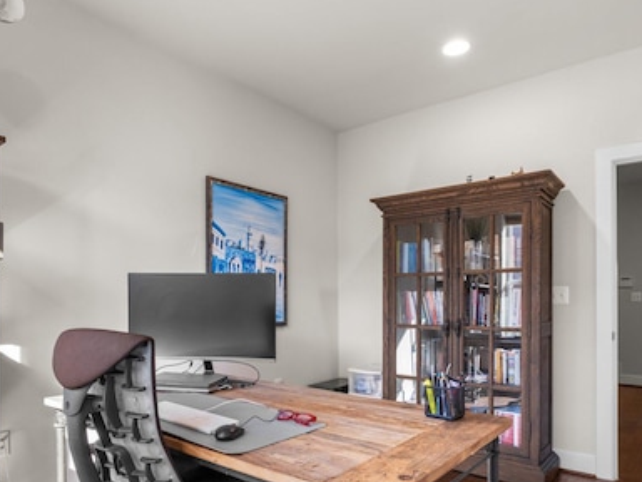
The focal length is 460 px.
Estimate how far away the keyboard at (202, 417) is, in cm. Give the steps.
Edges: (157, 403), (237, 426)
Actual size: about 27.2 cm
Size in the image = sqrt((237 - 157)^2 + (426 - 403)^2) = 83 px
Distance from the camera = focal length * actual size / size in the image = 460 * 27.2 / 83 = 150.7 cm
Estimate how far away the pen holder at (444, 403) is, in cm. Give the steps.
Edges: (449, 380), (449, 421)
Actual size: about 13.5 cm
Size in the image = 421 - 380 = 41 px
Distance from the camera = focal length * actual size / size in the image = 460 * 13.5 / 41 = 151.5 cm
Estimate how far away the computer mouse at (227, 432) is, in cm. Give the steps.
Edges: (213, 435), (245, 429)
Actual size: about 9.3 cm
Size in the image = sqrt((245 - 213)^2 + (435 - 429)^2) = 33 px
Distance from the camera = focal length * actual size / size in the image = 460 * 9.3 / 33 = 129.6 cm
